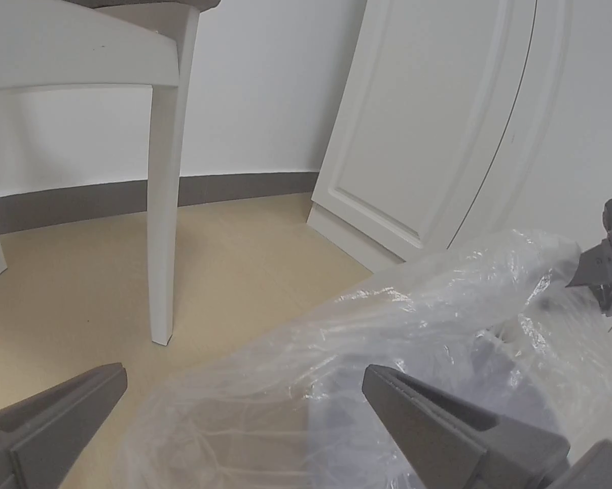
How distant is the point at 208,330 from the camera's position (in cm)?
39.7

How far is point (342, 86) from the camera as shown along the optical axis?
35.82 inches

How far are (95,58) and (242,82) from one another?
0.659 meters

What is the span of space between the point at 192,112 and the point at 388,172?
1.672 ft

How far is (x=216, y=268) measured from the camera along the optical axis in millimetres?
532

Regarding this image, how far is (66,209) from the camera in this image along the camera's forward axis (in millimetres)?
444

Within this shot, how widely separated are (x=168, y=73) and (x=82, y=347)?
376mm

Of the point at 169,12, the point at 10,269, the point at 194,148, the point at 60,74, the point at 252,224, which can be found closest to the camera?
the point at 60,74

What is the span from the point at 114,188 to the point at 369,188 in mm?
645

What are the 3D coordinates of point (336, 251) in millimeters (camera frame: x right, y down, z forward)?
(88, 20, 766)

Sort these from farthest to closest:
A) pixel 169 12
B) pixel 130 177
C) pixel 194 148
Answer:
pixel 194 148
pixel 130 177
pixel 169 12

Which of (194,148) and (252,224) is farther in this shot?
(252,224)

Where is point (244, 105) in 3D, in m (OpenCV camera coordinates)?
(-0.161, -0.396, 0.672)

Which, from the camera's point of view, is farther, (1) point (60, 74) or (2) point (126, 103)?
(2) point (126, 103)

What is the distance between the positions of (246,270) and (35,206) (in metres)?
0.520

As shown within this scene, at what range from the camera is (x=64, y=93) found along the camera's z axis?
1.086 ft

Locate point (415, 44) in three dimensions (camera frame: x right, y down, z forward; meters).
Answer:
(0.274, -0.445, 0.505)

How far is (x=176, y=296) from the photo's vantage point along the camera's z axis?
1.406 ft

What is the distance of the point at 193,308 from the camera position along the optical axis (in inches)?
16.60

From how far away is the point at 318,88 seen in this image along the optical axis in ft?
2.741

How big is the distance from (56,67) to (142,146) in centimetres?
57.7

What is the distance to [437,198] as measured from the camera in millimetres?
569

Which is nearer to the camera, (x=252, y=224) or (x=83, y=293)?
(x=83, y=293)
